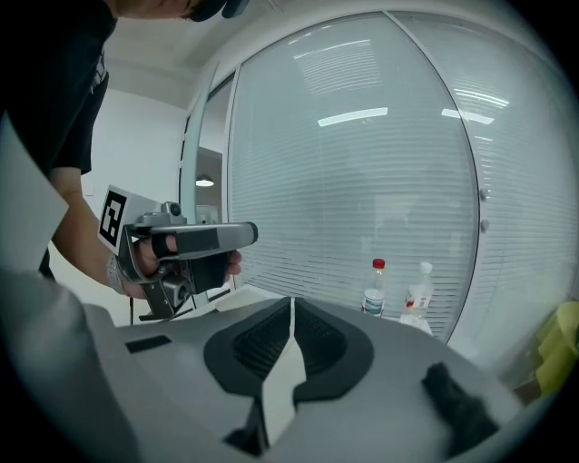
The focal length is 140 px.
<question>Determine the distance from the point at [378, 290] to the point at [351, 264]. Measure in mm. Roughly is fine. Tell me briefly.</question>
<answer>About 146mm apart.</answer>
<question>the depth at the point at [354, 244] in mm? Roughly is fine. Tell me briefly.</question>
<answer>441mm.</answer>
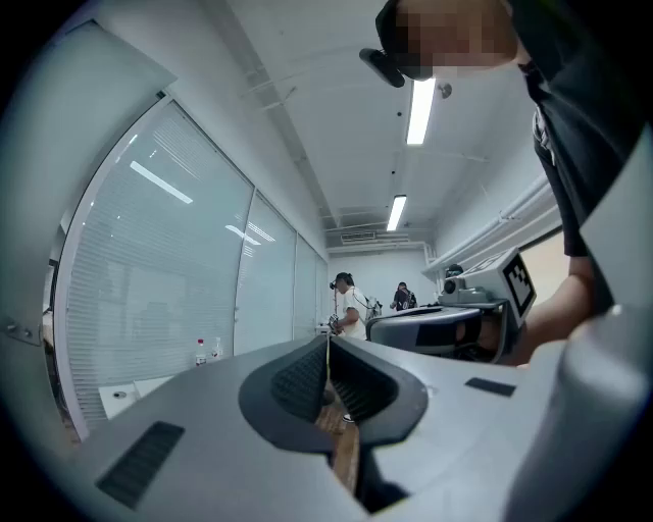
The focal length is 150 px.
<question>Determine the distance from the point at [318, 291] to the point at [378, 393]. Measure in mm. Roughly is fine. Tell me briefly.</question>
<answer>About 3442mm apart.</answer>
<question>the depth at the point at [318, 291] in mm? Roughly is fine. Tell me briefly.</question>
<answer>3441mm.</answer>
